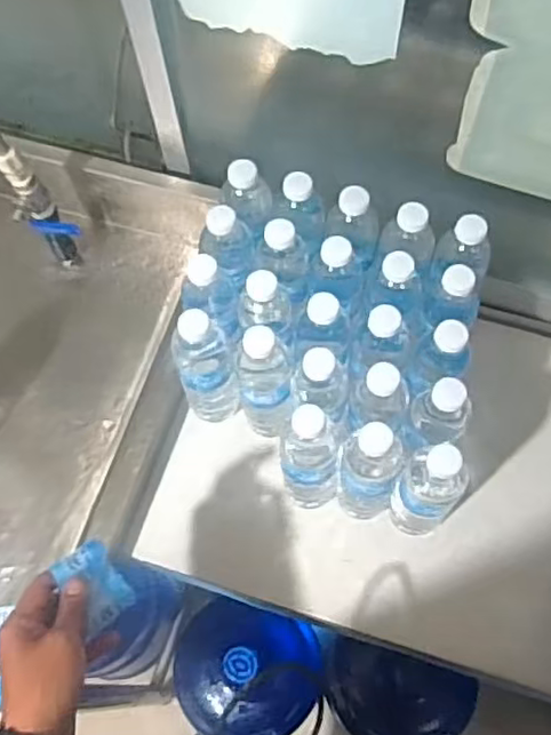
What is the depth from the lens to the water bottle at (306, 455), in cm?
75.0
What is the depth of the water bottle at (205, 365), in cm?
77.2
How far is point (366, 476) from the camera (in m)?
0.721
